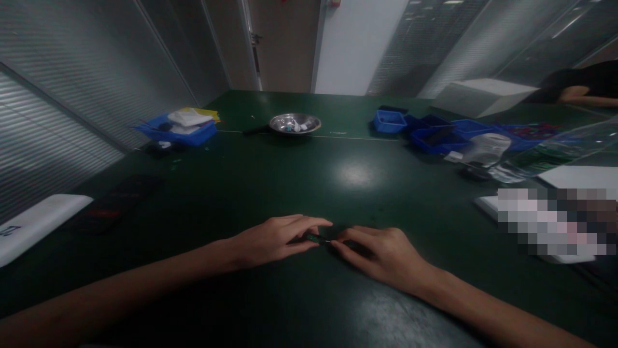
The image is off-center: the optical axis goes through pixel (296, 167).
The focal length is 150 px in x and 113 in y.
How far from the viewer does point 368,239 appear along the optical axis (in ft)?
0.708

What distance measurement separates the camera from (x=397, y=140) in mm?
573

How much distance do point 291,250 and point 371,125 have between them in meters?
0.679

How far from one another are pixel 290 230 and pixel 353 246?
112 millimetres

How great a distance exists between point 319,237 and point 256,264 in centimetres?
11.1

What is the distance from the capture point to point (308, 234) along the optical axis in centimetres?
26.8

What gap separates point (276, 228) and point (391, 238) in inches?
6.53

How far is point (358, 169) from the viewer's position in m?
0.481

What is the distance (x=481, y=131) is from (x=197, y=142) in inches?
39.59

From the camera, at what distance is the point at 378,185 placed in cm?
42.5

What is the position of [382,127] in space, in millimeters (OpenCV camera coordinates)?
(337, -210, 587)

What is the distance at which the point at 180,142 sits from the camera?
495 mm

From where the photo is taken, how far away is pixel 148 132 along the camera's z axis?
0.488m

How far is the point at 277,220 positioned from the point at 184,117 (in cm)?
54.9

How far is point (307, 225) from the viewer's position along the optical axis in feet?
0.738

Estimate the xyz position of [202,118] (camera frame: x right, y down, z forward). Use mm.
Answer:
(-324, -227, 514)

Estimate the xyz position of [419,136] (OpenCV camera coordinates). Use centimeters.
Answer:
(42.1, -14.2, 51.2)

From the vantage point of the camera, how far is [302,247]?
0.244 m
